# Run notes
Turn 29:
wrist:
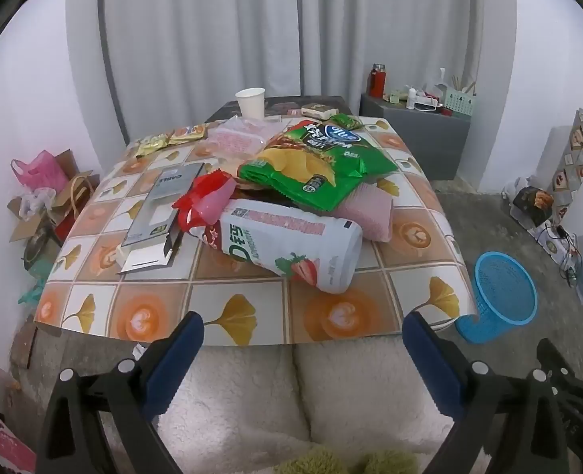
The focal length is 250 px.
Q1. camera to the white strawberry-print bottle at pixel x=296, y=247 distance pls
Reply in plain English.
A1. The distance between the lens and the white strawberry-print bottle at pixel x=296, y=247 is 7.7 in.

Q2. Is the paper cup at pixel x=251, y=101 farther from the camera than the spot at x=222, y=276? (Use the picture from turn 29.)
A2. Yes

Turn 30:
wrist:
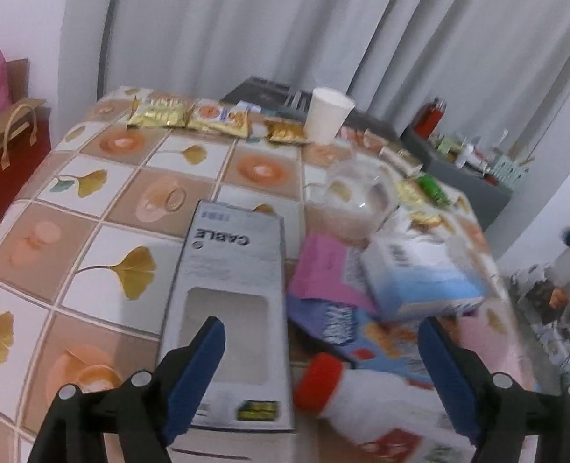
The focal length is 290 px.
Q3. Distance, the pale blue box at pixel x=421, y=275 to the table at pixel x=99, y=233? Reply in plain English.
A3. As the crow flies, the pale blue box at pixel x=421, y=275 to the table at pixel x=99, y=233 is 11.6 in.

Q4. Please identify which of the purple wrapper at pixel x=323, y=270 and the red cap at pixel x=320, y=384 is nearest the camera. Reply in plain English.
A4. Between the red cap at pixel x=320, y=384 and the purple wrapper at pixel x=323, y=270, the nearer to the camera turns out to be the red cap.

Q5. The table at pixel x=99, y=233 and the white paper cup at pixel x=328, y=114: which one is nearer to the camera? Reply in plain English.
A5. Weighing the table at pixel x=99, y=233 against the white paper cup at pixel x=328, y=114 for camera distance, the nearer is the table.

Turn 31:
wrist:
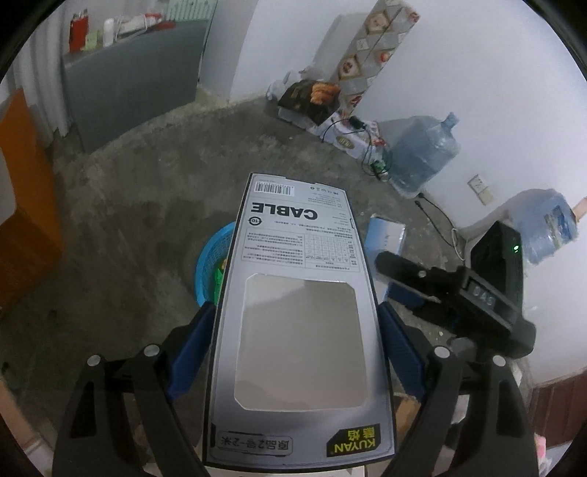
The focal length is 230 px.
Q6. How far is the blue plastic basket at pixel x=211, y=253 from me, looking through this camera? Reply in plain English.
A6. The distance from the camera to the blue plastic basket at pixel x=211, y=253 comes out to 14.7 in.

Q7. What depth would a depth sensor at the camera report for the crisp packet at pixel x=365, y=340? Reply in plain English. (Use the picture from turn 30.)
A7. Seen from the camera, the crisp packet at pixel x=365, y=340 lies at a depth of 7.7 in.

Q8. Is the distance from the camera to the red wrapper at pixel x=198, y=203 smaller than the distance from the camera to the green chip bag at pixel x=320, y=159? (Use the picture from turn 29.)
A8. Yes

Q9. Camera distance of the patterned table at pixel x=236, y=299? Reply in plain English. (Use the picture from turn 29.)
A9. The patterned table at pixel x=236, y=299 is at a depth of 8.9 in.

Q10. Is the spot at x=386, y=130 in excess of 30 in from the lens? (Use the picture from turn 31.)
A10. Yes

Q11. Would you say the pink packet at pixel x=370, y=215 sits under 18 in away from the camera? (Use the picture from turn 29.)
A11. Yes

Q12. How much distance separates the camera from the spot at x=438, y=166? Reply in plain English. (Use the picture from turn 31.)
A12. From the lens, the spot at x=438, y=166 is about 33.5 in away.

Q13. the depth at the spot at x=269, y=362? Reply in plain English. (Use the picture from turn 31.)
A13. The spot at x=269, y=362 is at a depth of 3.3 in.

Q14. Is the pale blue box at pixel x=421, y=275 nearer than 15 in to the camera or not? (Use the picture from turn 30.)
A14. Yes

